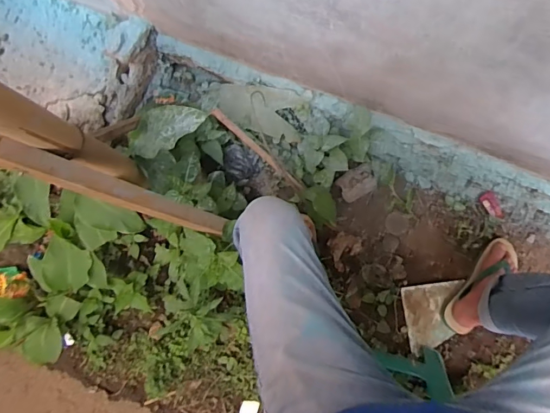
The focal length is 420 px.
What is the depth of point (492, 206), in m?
1.12
